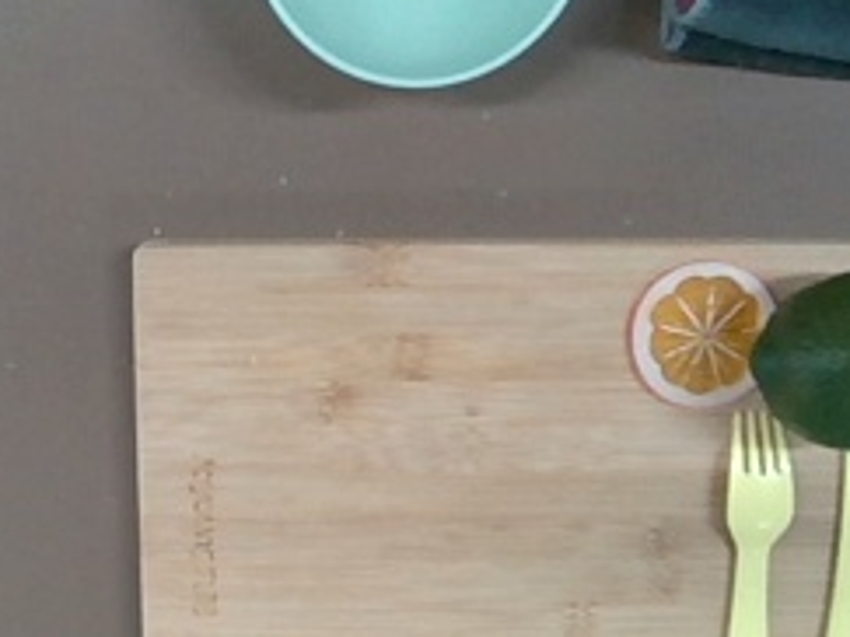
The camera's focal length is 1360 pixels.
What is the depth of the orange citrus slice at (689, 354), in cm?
52.9
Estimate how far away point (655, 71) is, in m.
0.525
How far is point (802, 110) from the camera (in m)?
0.524
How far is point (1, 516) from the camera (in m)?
0.575
